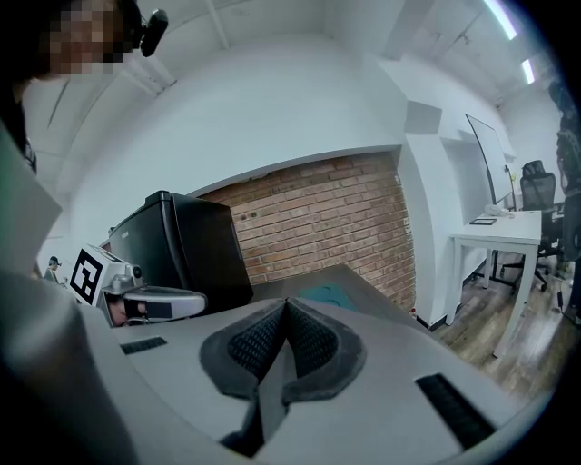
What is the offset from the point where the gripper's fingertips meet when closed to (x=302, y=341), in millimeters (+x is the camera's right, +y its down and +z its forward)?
(16, 20, -32)

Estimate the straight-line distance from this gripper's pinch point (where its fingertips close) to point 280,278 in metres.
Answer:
0.797

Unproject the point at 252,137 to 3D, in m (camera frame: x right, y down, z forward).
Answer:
(-0.215, -0.544, 0.706)

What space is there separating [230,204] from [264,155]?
0.387 m

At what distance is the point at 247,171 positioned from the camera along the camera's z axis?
0.714 m

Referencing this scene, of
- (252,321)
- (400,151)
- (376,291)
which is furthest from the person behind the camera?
(400,151)

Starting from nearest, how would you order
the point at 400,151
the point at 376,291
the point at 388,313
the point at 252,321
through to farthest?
the point at 252,321
the point at 388,313
the point at 376,291
the point at 400,151

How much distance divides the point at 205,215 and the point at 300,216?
1.799 ft

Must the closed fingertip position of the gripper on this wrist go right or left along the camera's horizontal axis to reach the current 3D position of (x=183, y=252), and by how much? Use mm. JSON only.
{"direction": "left", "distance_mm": 268}

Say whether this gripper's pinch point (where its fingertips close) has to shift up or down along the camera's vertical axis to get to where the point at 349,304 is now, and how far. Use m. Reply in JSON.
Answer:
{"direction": "down", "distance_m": 0.156}

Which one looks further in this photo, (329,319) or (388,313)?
(388,313)

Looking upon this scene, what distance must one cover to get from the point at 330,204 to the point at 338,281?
465 millimetres

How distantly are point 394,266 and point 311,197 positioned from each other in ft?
2.528

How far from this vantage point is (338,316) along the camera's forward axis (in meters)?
0.070

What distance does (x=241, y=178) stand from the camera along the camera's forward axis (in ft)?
2.519

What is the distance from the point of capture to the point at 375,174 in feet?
2.683

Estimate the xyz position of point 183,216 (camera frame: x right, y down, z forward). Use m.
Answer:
(-0.298, -0.037, 0.331)

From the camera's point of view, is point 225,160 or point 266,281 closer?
point 225,160

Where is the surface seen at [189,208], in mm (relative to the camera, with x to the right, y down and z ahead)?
(-304, -65, 362)

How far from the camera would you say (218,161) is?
0.716 metres

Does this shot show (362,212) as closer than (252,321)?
No

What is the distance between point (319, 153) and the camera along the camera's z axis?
702 mm

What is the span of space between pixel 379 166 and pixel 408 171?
20.2cm

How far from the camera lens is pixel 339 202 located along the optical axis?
2.734 ft

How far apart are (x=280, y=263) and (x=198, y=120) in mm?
1170

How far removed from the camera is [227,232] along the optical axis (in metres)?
0.563

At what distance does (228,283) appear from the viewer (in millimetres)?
469
